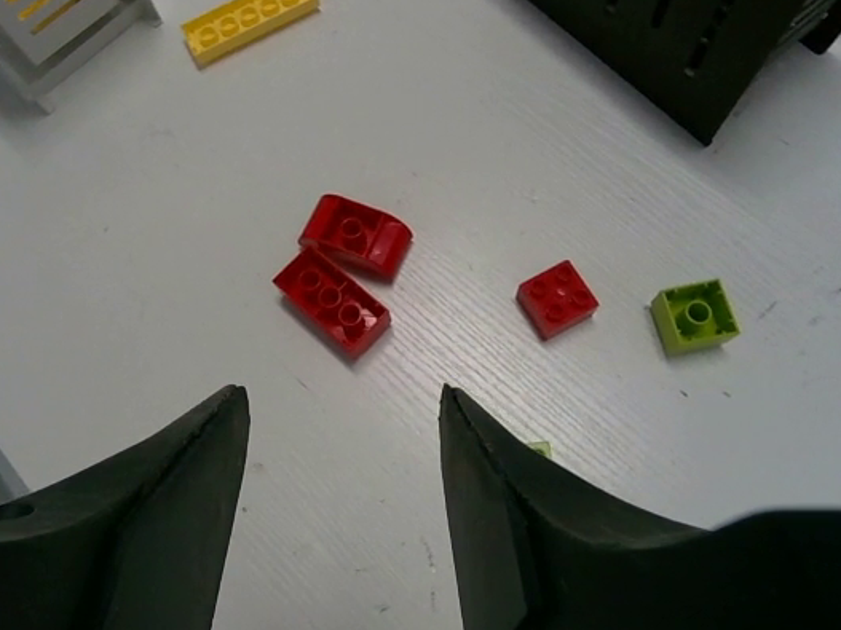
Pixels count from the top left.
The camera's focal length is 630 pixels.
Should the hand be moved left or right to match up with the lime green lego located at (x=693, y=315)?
Right.
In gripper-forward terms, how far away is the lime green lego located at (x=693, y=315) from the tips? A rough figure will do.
Around 14 cm.
